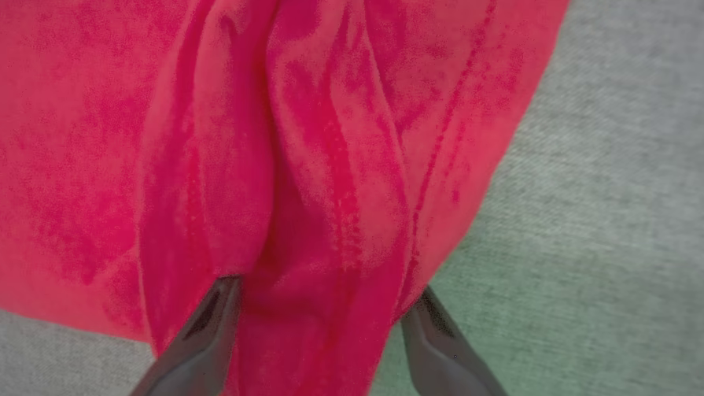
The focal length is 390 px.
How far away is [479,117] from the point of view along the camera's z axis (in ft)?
0.320

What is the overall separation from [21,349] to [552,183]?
188 mm

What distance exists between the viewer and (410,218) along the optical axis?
0.311 feet

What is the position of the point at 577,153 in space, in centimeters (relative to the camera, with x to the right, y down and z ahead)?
(5.6, -1.1, 10.4)

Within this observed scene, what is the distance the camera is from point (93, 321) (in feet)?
0.377

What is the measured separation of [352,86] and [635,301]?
91 mm

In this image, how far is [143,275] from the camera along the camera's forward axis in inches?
4.10

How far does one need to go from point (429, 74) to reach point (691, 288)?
8.6 centimetres

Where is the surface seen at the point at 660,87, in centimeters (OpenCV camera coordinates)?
(7.5, -2.7, 10.2)

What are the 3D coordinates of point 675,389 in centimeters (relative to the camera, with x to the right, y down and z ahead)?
(8.6, 5.1, 10.7)

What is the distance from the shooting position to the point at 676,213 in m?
0.103

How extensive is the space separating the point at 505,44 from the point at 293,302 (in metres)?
0.081

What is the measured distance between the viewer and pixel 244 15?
3.58 inches

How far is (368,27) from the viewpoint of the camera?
9.5 centimetres

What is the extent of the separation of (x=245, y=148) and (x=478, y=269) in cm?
6.9

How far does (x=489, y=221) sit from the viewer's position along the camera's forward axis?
10.6 cm

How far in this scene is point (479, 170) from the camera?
0.099 metres

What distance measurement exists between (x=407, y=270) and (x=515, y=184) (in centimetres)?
3.6
